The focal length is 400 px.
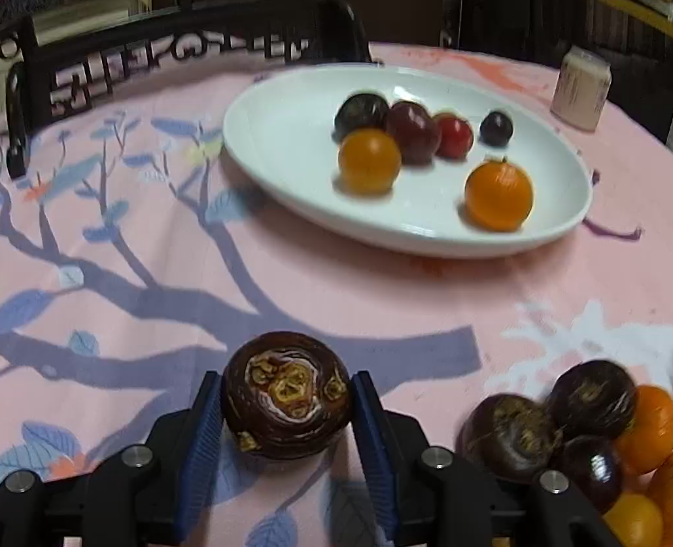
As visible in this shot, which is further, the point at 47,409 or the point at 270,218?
the point at 270,218

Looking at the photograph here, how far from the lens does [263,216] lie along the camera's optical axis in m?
0.220

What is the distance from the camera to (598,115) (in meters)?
0.382

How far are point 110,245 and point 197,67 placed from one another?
0.276 meters

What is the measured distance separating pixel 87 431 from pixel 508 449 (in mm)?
156

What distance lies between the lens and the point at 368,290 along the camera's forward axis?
19.2 cm

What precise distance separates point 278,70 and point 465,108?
21.5cm

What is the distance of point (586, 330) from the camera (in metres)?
0.185

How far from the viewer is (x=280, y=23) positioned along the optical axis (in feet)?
1.238

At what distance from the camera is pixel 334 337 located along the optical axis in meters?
0.171

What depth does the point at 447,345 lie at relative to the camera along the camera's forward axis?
0.173m

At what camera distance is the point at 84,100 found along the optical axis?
0.319 m

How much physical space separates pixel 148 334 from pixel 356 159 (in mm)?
142

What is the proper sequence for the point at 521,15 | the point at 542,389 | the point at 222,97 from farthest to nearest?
1. the point at 521,15
2. the point at 222,97
3. the point at 542,389

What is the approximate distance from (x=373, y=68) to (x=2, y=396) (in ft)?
1.239

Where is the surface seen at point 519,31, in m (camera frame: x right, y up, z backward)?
(1.208, 1.508, -2.016)

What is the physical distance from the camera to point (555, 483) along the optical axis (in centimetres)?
6.7

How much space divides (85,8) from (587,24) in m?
2.200

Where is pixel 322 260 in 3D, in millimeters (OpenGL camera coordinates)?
(-7, 6, -203)

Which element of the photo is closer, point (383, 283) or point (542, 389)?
point (542, 389)

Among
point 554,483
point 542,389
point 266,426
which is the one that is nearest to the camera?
point 554,483

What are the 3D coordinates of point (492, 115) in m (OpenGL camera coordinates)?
(0.130, 0.127, -0.293)

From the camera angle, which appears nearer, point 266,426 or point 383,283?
point 266,426
